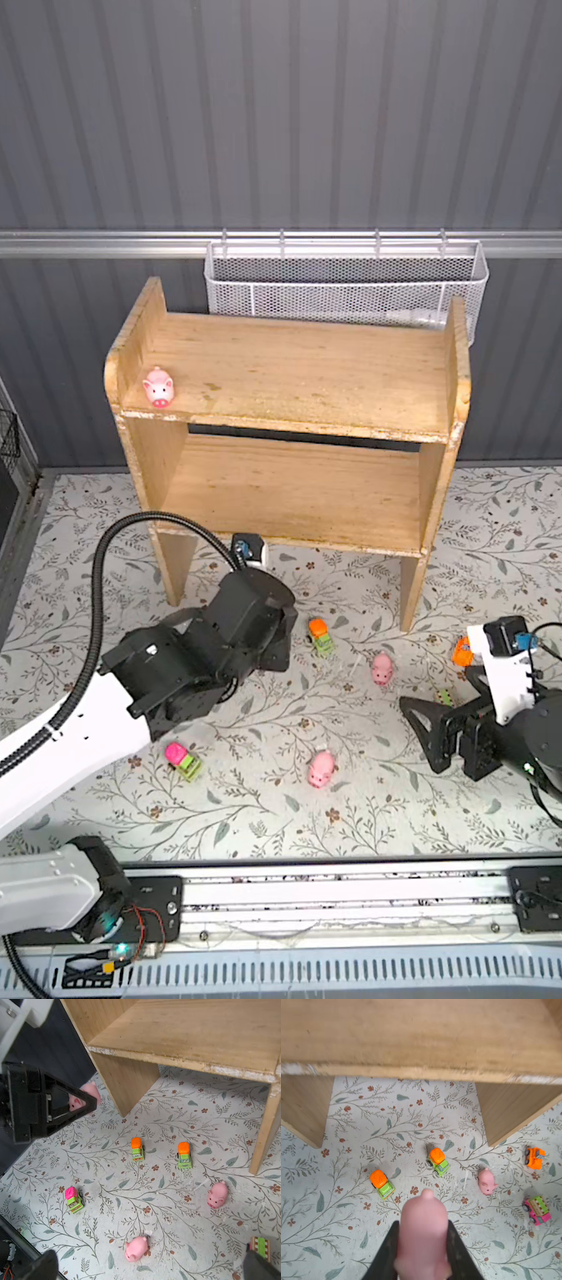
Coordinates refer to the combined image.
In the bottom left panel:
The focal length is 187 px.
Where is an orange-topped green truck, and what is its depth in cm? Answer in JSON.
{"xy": [137, 1149], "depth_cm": 45.5}
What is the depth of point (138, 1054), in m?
0.330
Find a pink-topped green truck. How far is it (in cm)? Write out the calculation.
Pixel: (74, 1199)
Endpoints: (68, 1188), (78, 1210)
Size in the image = √((78 - 68)² + (1210 - 1188)²) = 24 px
Actual size ≈ 5.4 cm
Distance from the camera = focal length × actual size / size in the image = 187 × 5.4 / 24 = 42.1 cm
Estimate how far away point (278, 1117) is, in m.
0.297
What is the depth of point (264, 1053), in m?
0.234
